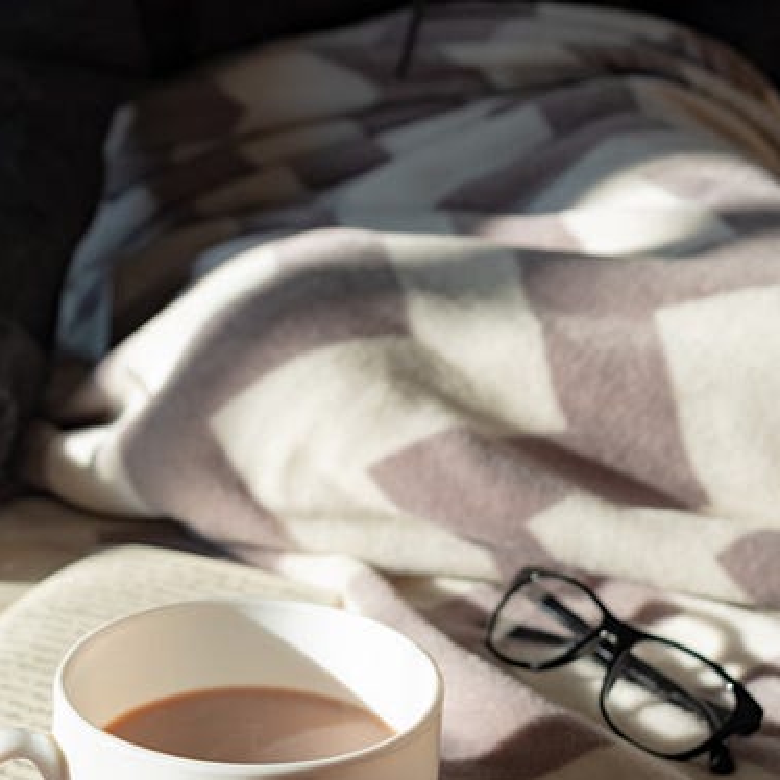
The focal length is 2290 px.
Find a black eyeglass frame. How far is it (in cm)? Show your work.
Position in the image: (641, 672)
Opposite edges: (503, 593), (747, 735)
Span in the image = √((747 − 503)² + (735 − 593)²) = 282 px
Real span ≈ 10.9 cm
Depth = focal length × real span ÷ span in the image = 2290 × 10.9 ÷ 282 = 88.5 cm
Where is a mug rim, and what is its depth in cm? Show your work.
Position in the image: (253, 768)
Opposite edges: (53, 680), (441, 701)
Span in the image = √((441 − 53)² + (701 − 680)²) = 389 px
Real span ≈ 12.1 cm
Depth = focal length × real span ÷ span in the image = 2290 × 12.1 ÷ 389 = 71.2 cm
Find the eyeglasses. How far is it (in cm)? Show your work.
Position in the image: (632, 664)
Opposite edges: (503, 597), (751, 733)
Span in the image = √((751 − 503)² + (733 − 597)²) = 283 px
Real span ≈ 11.1 cm
Depth = focal length × real span ÷ span in the image = 2290 × 11.1 ÷ 283 = 89.8 cm
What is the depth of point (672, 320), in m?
0.974
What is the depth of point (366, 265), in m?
1.029
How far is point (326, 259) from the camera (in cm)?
103.5
